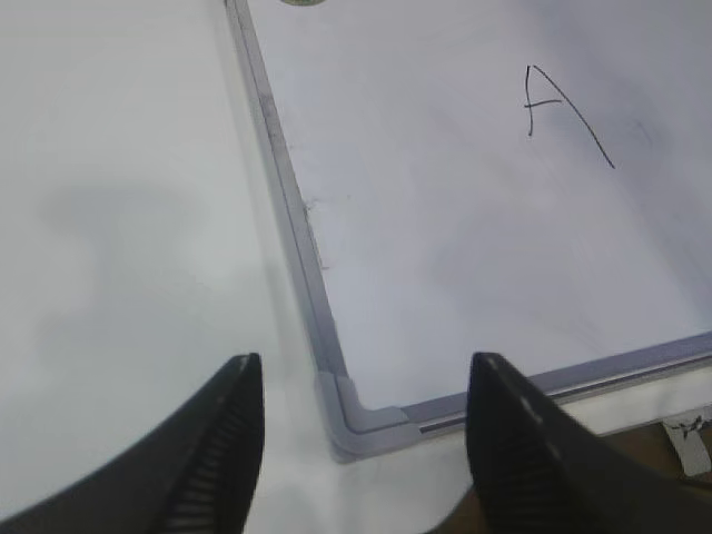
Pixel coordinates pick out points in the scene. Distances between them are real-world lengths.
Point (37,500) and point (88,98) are 276 mm apart.
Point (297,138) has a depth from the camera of 399 mm.
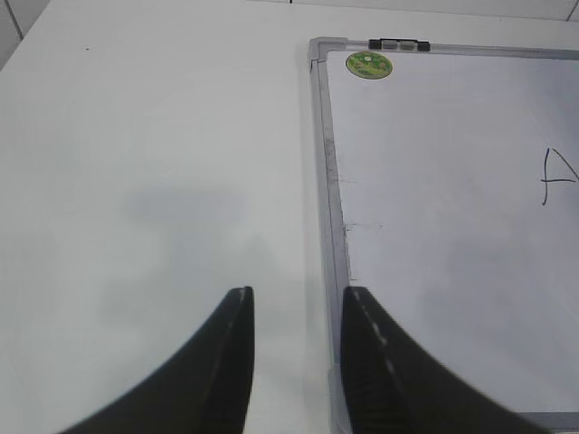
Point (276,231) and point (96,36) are 352 mm apart.
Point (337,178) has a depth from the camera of 411 mm.
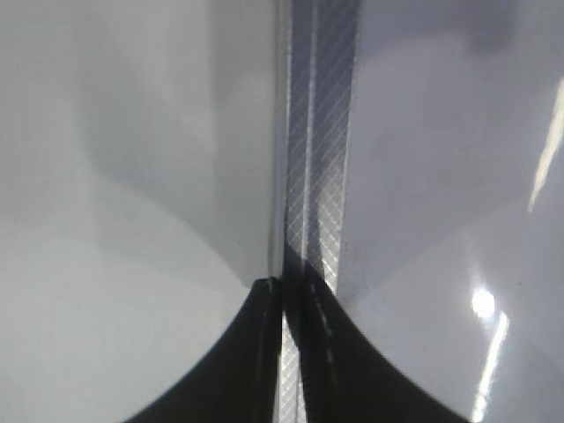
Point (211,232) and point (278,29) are 54 mm apart.
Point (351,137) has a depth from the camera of 104 mm.
